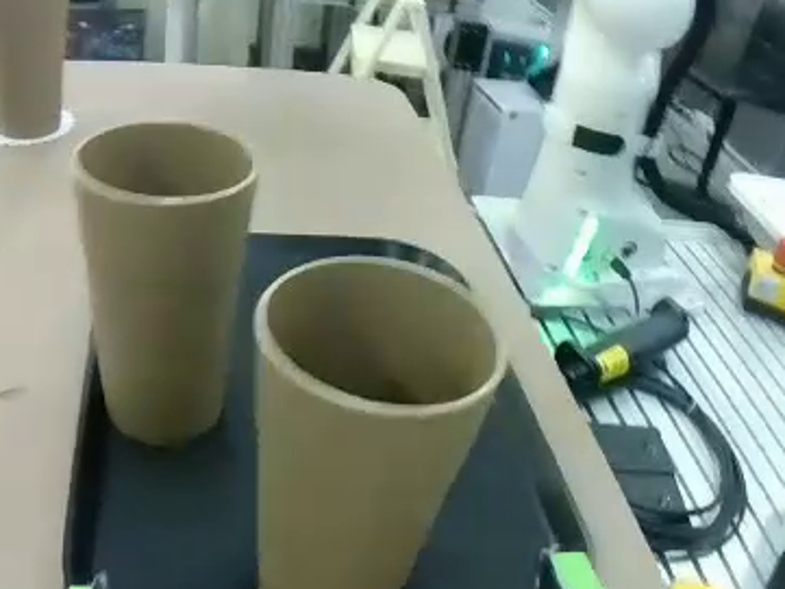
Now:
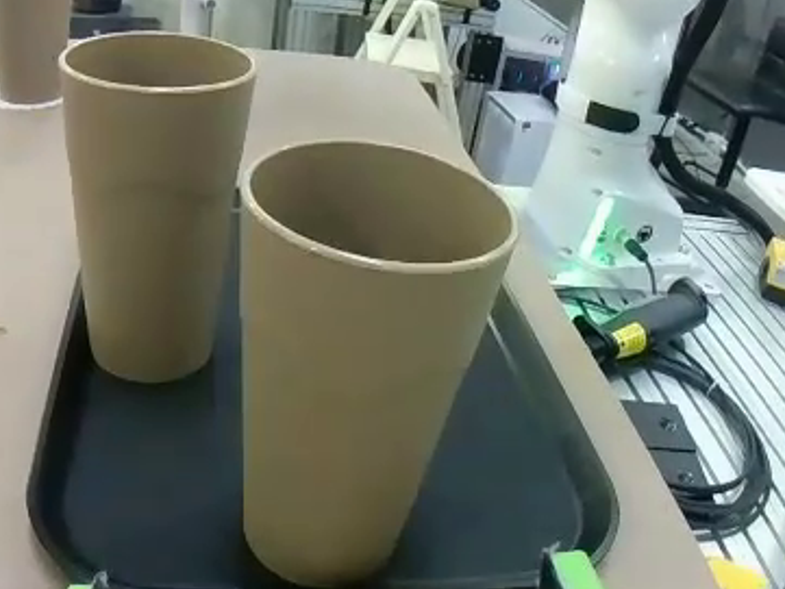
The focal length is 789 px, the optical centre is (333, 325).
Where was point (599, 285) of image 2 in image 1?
[583, 303]
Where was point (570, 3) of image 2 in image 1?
out of view
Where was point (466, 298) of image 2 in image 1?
[455, 429]
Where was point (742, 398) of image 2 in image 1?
[721, 417]
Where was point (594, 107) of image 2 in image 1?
[580, 131]
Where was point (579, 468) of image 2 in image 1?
[558, 518]
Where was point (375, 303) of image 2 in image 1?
[376, 440]
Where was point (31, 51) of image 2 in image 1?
[28, 88]
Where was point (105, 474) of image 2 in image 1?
[129, 540]
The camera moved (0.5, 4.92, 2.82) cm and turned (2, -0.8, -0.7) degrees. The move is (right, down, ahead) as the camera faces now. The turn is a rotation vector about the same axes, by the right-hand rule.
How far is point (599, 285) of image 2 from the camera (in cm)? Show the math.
Same point in image 1: (583, 303)
Lens distortion: too large to triangulate
Depth: about 75.9 cm
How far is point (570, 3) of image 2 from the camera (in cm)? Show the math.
Same point in image 1: out of view, so can't triangulate
Depth: about 210.2 cm
